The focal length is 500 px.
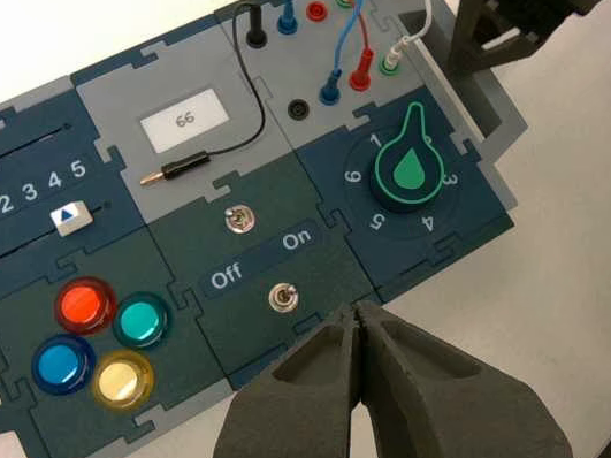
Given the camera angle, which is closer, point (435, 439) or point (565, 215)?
point (435, 439)

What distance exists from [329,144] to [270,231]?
6.5cm

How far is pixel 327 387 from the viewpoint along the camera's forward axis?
85mm

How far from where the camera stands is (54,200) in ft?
0.954

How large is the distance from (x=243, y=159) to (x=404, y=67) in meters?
0.121

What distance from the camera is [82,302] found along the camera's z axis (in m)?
0.271

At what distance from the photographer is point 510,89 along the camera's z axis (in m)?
0.414

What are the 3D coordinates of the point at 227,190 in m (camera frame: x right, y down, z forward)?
(-0.046, -0.023, 0.297)

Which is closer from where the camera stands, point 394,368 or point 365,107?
point 394,368

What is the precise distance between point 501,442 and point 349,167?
0.245m

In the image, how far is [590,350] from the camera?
370mm

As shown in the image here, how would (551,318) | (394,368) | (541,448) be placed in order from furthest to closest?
(551,318) → (394,368) → (541,448)

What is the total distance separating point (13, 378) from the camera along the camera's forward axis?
268 mm

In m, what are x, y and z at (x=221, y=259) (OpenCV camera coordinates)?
(-0.048, 0.017, 0.288)

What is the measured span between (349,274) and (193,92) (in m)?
0.147

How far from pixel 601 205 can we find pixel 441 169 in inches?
7.76

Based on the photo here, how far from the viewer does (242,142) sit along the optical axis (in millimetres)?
305

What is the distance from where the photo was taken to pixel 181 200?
0.966ft

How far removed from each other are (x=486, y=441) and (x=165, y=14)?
42.7 centimetres

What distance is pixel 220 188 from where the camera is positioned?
0.298m

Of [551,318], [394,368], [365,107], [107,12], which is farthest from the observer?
[107,12]

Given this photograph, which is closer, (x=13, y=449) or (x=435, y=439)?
(x=435, y=439)

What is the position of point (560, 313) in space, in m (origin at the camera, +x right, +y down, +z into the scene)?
(0.198, 0.065, 0.375)
